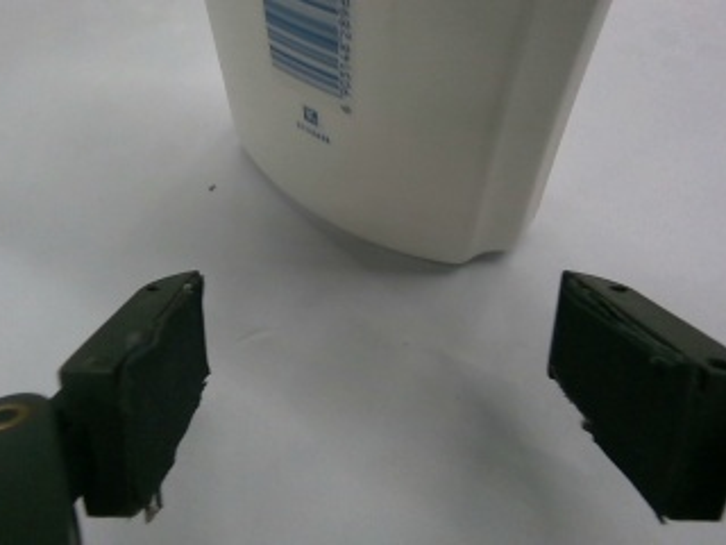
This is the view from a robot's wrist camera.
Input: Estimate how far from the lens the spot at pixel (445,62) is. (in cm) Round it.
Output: Somewhere near 9 cm.
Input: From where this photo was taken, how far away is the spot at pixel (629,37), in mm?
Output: The camera is 198 mm from the spot at pixel (629,37).
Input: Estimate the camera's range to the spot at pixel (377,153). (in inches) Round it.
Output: Somewhere near 4 in.
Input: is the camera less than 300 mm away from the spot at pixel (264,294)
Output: yep
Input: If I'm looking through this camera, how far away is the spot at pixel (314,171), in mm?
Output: Estimated at 129 mm.
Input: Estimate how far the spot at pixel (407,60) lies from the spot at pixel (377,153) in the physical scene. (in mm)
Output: ~25 mm
